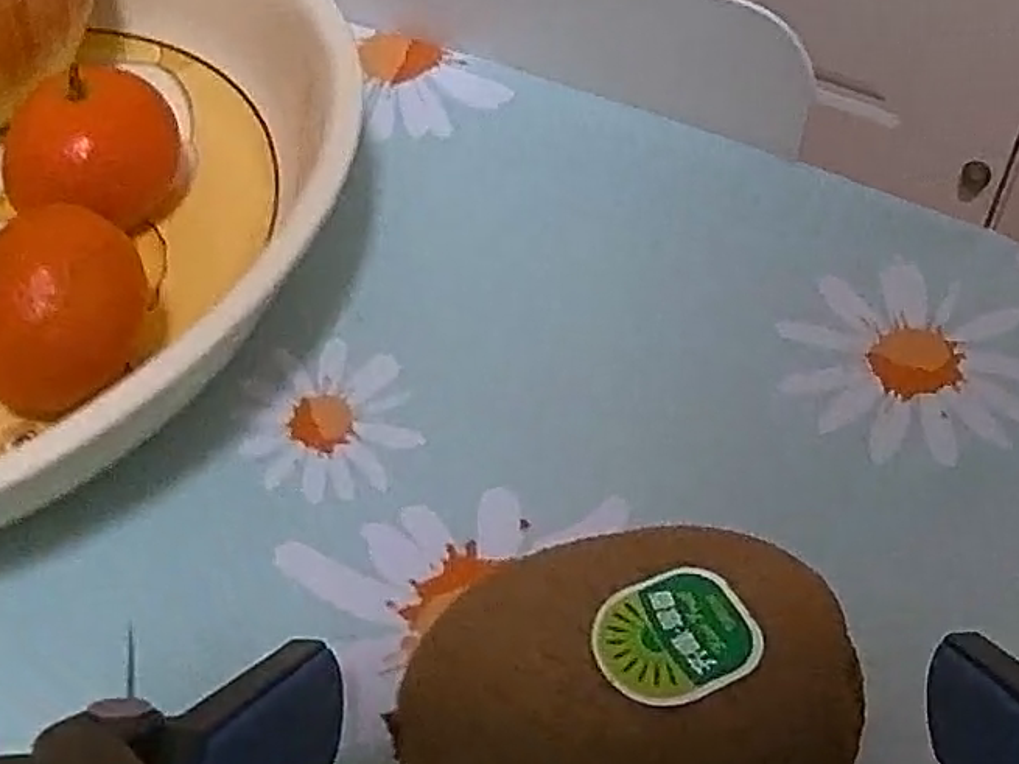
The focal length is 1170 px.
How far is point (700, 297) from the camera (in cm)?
23.8
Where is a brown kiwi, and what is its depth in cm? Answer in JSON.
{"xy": [517, 739], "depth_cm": 13.6}
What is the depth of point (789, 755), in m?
0.142
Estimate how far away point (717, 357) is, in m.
0.229
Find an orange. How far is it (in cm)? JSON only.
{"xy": [59, 290], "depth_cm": 17.8}
